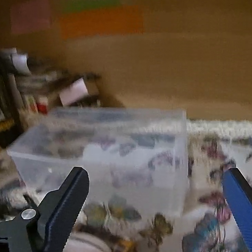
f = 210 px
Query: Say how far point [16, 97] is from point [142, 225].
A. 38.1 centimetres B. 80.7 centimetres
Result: A
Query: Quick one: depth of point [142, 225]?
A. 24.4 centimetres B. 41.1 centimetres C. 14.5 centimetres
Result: A
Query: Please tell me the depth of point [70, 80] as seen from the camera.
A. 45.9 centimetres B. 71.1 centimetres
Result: A
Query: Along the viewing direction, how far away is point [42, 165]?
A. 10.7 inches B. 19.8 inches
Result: A
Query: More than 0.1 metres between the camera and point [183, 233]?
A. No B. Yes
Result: B
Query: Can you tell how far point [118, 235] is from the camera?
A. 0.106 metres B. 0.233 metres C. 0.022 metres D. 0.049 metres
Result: B
